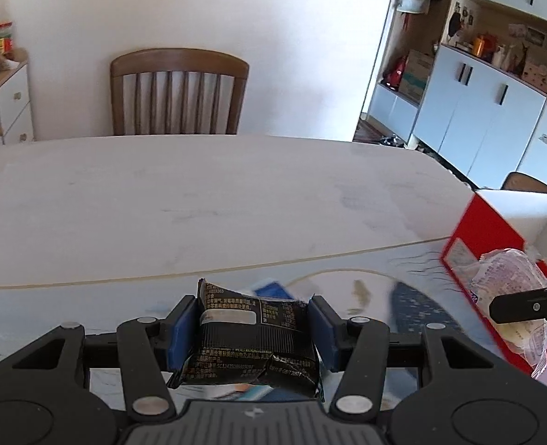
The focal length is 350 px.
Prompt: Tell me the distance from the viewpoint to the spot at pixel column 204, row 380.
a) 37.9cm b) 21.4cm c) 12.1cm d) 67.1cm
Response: c) 12.1cm

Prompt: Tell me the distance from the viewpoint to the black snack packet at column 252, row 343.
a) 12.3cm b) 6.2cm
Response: a) 12.3cm

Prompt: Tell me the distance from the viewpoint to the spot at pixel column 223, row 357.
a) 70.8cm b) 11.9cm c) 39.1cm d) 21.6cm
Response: b) 11.9cm

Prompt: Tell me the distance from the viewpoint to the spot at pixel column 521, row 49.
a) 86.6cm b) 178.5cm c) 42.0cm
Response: b) 178.5cm

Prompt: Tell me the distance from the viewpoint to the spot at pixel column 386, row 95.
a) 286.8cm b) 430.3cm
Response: a) 286.8cm

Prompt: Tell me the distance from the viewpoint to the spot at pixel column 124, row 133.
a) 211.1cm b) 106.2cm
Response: b) 106.2cm

